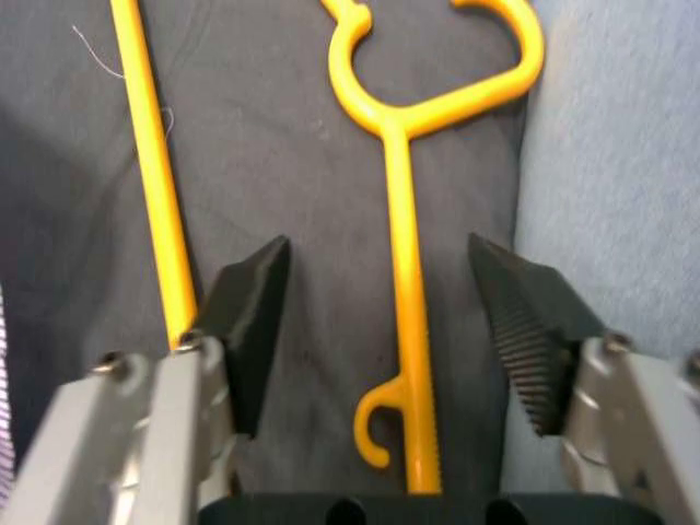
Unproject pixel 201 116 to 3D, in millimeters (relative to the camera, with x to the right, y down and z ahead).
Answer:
(-67, -52, 164)

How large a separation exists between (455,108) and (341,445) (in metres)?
0.120

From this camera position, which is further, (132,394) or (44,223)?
(44,223)

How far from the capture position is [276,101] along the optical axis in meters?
0.167

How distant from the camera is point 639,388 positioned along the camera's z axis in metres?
0.067

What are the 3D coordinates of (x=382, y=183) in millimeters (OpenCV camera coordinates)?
(16, -28, 162)

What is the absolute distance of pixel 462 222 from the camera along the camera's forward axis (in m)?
0.159

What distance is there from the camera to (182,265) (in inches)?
5.80

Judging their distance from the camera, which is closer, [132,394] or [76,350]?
[132,394]

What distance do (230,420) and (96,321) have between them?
0.335 feet

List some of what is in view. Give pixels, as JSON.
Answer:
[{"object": "hanger", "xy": [407, 362]}]

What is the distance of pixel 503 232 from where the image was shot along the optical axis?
16.0cm

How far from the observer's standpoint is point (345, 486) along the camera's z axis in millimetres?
145

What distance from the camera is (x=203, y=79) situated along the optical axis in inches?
6.58

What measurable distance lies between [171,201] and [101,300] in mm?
45

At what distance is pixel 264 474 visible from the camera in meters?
0.144

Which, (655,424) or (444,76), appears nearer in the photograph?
(655,424)

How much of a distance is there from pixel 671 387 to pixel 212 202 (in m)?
0.157
